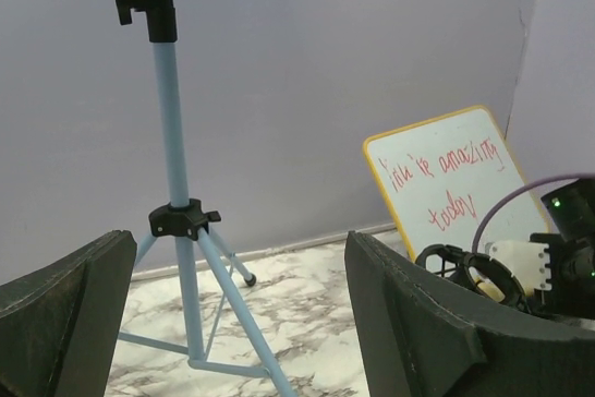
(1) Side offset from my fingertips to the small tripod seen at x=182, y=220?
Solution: 6.7 centimetres left
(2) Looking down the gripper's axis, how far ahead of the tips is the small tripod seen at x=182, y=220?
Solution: 16.4 centimetres
